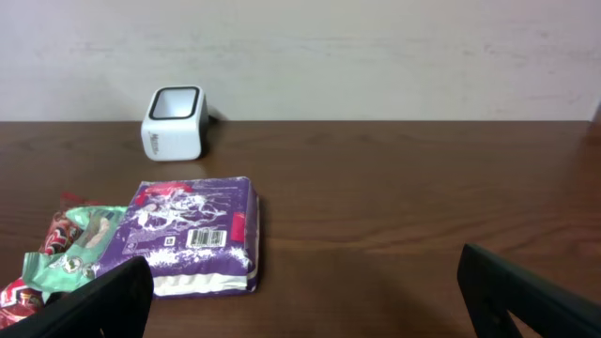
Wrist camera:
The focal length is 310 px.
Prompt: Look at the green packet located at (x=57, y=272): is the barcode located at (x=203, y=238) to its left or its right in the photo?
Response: right

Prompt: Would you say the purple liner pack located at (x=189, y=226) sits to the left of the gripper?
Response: yes

